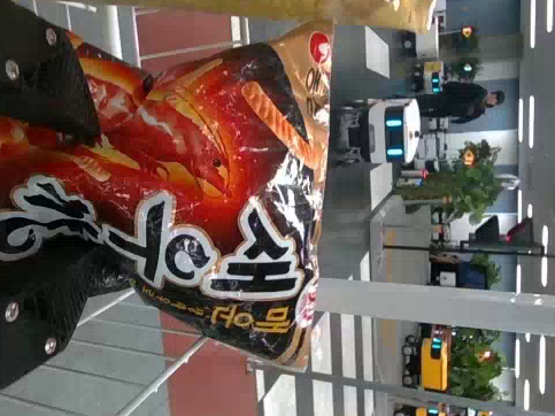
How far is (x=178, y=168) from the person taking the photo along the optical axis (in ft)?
0.490

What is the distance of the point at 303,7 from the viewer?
0.674ft

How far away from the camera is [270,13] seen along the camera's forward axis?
0.697ft

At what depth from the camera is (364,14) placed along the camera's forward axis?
0.672 feet

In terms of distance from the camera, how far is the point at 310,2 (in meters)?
0.203

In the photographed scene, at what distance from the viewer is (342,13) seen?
205 mm

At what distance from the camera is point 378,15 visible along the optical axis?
0.205 m

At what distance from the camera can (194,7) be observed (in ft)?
0.703
